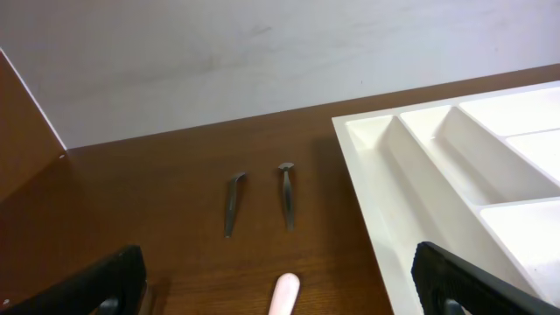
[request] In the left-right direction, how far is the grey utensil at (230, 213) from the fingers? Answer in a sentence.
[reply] Taken left-right from the claw, the grey utensil at (230, 213) is located 65 mm to the left.
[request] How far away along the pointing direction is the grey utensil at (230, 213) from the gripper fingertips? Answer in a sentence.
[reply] In the pointing direction, the distance still to close between the jaws and the grey utensil at (230, 213) is 229 mm.
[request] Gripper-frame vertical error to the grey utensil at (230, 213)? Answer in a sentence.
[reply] In the gripper's own frame, the vertical correction needed to align with the grey utensil at (230, 213) is 154 mm down.
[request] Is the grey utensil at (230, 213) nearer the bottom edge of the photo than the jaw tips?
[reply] No.
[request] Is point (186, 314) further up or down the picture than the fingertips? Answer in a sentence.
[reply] In the picture, point (186, 314) appears further down.
